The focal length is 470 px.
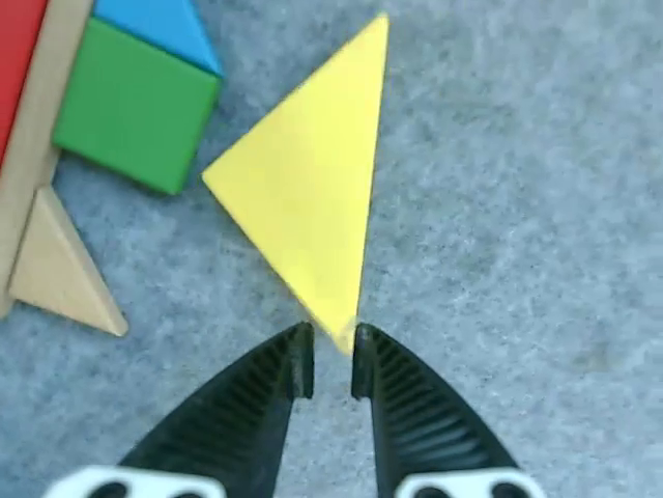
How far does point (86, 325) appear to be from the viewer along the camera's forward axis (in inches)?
5.92

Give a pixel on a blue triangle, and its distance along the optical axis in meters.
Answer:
[155, 27], 0.122 meters

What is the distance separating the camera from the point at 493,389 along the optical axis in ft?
0.539

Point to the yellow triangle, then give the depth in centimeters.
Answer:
[305, 182], 13.4 centimeters

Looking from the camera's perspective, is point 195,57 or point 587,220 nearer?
point 195,57

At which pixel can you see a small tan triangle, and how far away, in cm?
(57,270), 13.7 cm

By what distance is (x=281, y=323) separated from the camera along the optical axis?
155 millimetres

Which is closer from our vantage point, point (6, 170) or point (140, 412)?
point (6, 170)

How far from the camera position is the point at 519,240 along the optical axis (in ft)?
0.498

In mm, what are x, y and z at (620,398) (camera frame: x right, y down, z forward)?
(98, 53, 167)

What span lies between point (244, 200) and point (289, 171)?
16mm

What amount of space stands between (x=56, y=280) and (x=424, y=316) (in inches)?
4.48

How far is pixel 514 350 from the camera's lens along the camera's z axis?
16.1 cm

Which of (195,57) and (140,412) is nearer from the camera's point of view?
(195,57)

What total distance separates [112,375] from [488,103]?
148mm

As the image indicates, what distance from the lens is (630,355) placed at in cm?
16.3

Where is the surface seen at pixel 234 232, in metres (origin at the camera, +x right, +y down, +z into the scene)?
(-0.034, -0.005, 0.146)

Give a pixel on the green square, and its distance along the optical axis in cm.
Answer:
[136, 103], 12.7 cm

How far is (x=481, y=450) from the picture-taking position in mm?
84

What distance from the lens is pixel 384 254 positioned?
15.1 centimetres

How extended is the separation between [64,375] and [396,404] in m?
0.117
